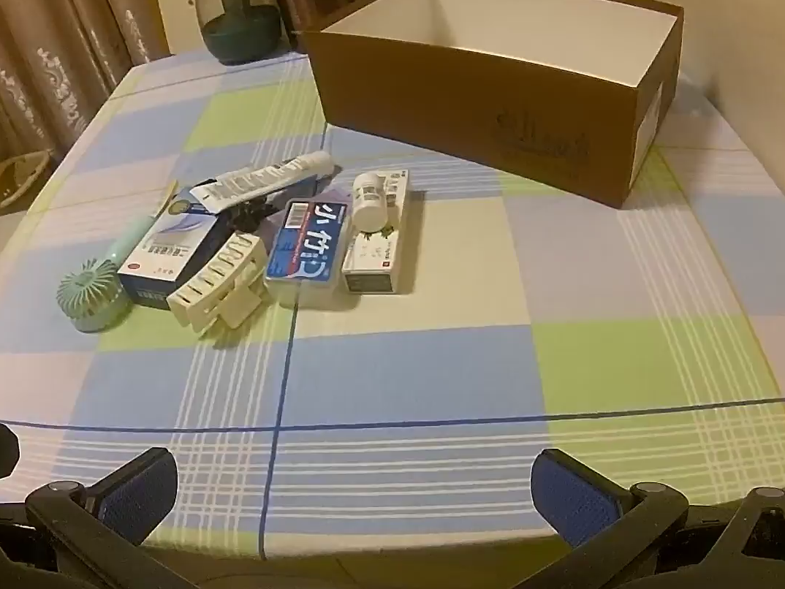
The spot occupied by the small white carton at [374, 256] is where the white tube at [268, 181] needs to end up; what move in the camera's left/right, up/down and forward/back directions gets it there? right: 3.6 inches; down: 3.2 inches; back: 3.2 inches
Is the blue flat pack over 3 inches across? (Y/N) N
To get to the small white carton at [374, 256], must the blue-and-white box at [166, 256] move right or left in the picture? right
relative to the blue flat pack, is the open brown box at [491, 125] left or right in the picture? right
